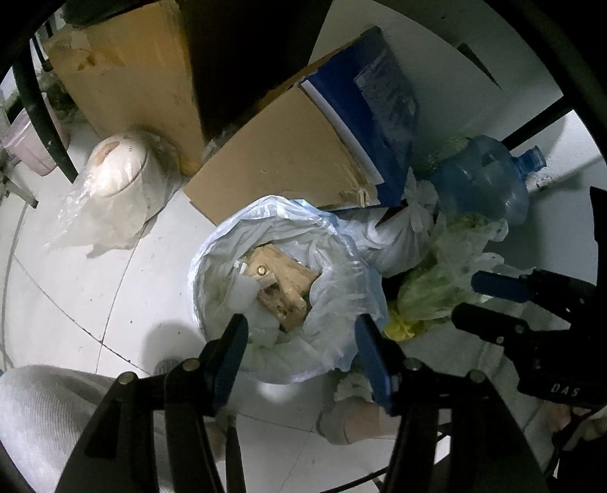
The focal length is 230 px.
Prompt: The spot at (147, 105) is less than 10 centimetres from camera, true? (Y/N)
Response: N

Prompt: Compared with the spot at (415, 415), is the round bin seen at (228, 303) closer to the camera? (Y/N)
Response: N

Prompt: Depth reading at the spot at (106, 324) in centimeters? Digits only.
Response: 42.1

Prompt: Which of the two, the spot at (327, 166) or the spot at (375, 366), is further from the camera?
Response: spot at (327, 166)

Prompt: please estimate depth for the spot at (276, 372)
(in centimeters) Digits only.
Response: 27.1

